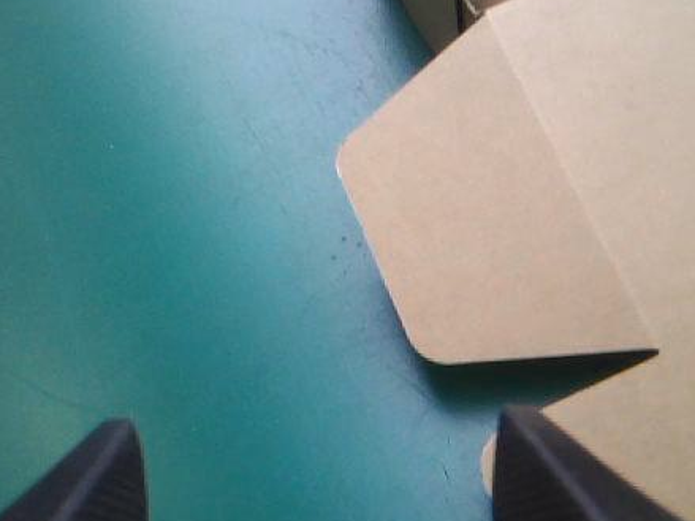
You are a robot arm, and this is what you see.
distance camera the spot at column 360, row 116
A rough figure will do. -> 50 centimeters
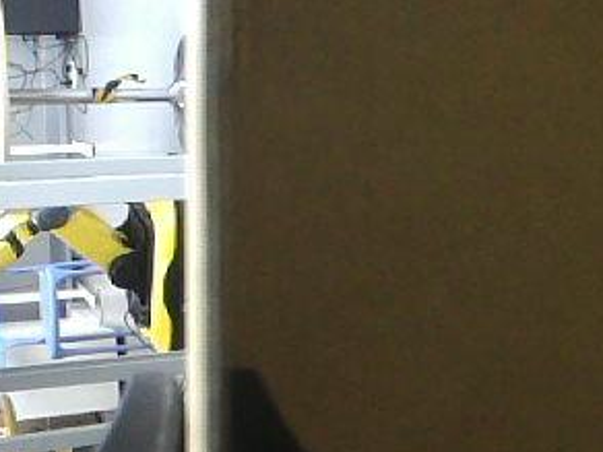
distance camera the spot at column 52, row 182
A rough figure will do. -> 170 centimeters
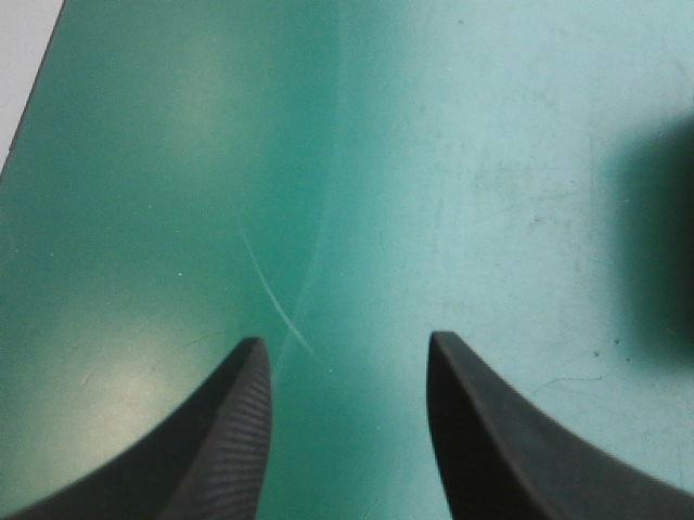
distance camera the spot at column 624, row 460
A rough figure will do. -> 28 centimeters
